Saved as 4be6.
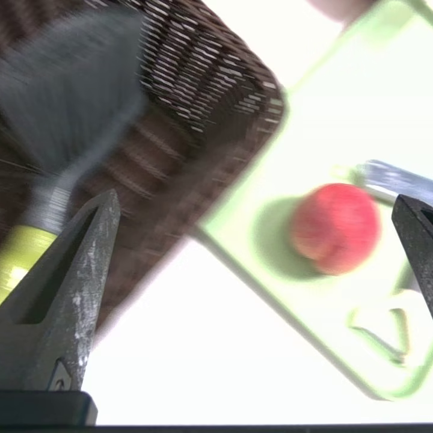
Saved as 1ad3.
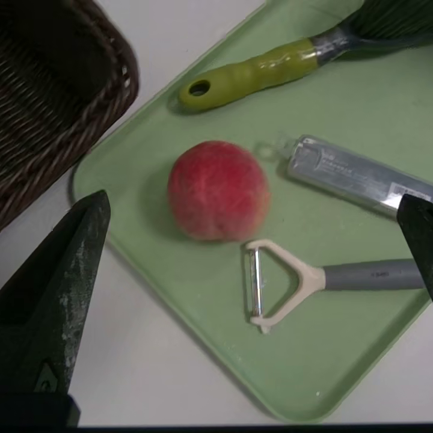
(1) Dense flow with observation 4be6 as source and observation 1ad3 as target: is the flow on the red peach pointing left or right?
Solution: Left
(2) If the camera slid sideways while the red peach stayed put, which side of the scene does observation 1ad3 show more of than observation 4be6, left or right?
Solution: Right
